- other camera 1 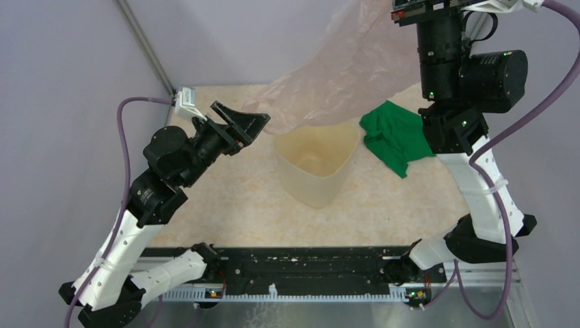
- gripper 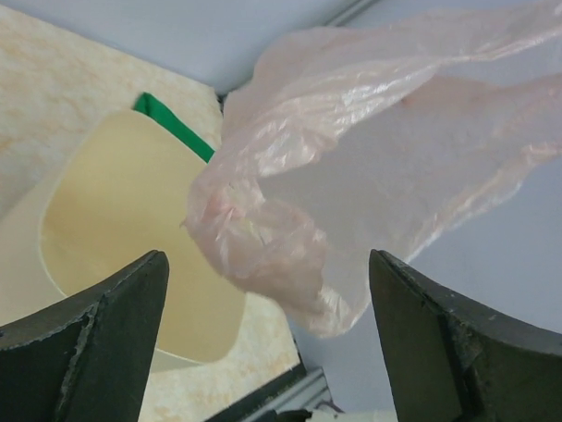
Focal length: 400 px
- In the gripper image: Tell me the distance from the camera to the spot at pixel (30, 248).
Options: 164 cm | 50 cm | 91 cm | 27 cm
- 27 cm
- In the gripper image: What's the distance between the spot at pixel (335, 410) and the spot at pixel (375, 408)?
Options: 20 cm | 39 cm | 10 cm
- 10 cm
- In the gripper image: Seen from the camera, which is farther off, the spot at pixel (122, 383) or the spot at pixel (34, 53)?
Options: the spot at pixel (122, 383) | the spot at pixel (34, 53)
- the spot at pixel (34, 53)
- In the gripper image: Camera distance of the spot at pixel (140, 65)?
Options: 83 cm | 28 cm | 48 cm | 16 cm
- 83 cm
